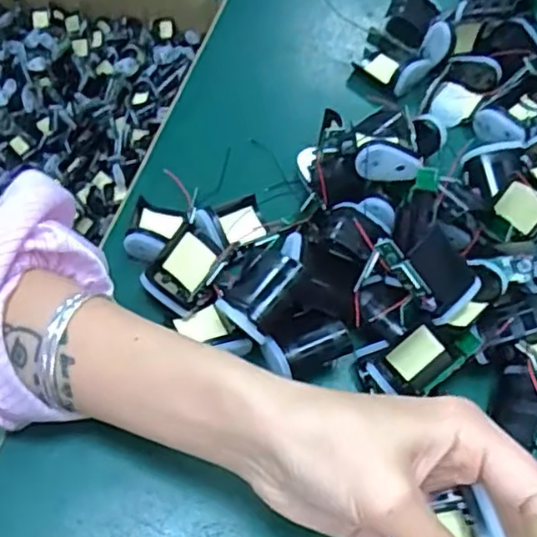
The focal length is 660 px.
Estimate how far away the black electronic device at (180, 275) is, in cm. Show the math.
Edge pixels: (208, 243), (158, 303)
True size ≈ 4.3 cm
Size in the image = sqrt((208 - 158)^2 + (303 - 243)^2) = 78 px
Distance = focal length * true size / size in the image = 660 * 4.3 / 78 = 36.4 cm
